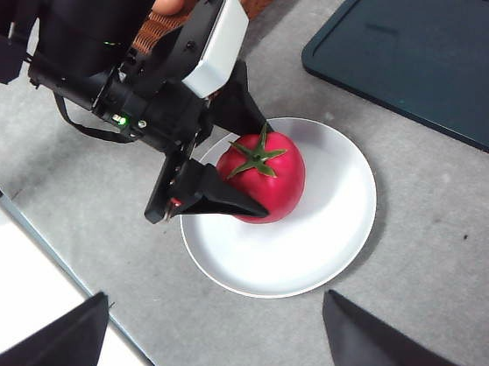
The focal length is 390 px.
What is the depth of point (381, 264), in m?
0.333
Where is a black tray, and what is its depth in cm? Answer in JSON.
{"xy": [414, 56], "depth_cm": 39.5}
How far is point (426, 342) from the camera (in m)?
0.301
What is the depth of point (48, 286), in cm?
43.9
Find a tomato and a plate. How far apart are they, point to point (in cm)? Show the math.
Tomato: at (262, 165), depth ~ 31.5 cm
Plate: at (287, 257), depth ~ 35.9 cm
Difference in the image plane ~ 8.4 cm
Depth difference = 35.9 - 31.5 = 4.4 cm
Distance = sqrt(difference in the image plane**2 + depth difference**2) = sqrt(8.4**2 + 4.4**2) = 9.5 cm
